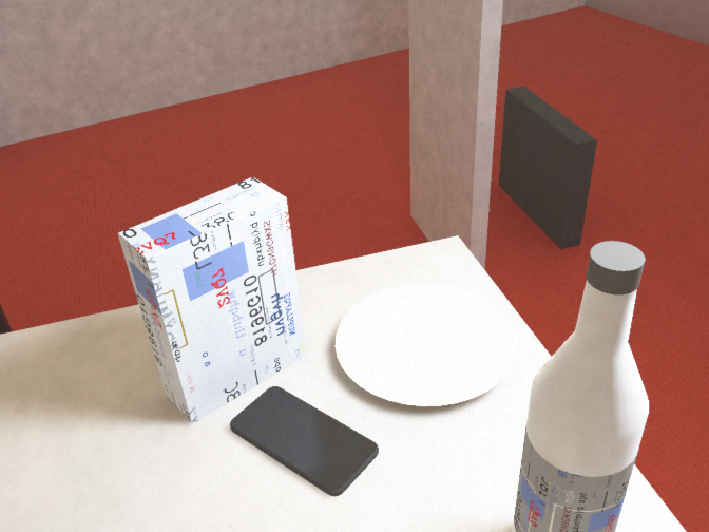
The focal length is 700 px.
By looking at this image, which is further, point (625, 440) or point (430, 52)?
point (430, 52)

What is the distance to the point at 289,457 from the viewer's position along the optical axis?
66.4 centimetres

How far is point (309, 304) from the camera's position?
861 millimetres

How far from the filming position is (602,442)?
0.440 meters

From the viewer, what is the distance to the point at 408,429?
27.33 inches

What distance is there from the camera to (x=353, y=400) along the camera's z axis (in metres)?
0.729

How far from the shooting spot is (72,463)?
683 millimetres

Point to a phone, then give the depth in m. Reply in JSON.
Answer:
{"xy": [305, 440], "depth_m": 0.679}

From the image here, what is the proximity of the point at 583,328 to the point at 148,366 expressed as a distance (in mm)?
521

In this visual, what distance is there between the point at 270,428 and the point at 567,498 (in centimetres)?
31.4

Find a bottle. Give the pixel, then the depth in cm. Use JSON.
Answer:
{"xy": [587, 409], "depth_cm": 43.6}

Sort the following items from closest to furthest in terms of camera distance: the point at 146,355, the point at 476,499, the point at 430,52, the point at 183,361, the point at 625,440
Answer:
the point at 625,440, the point at 476,499, the point at 183,361, the point at 146,355, the point at 430,52

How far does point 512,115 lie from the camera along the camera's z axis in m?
2.646

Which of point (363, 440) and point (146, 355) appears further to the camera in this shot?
point (146, 355)

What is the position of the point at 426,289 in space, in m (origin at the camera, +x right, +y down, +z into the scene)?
(0.087, 0.029, 0.848)

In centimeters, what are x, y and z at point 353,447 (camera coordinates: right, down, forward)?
(0.0, 17.2, 67.0)

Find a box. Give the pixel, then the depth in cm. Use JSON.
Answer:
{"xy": [217, 295], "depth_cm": 66.3}

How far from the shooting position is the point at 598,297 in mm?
407

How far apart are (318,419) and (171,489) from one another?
15.1 centimetres

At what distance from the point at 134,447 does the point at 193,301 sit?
0.168 m
